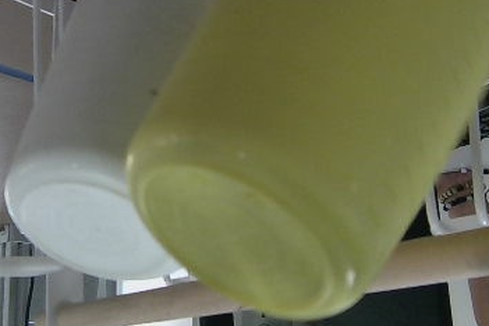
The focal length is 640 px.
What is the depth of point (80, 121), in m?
0.16
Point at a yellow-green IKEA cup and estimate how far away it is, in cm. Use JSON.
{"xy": [301, 127], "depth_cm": 12.5}
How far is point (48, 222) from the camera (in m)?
0.18
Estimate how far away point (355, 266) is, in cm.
12.8
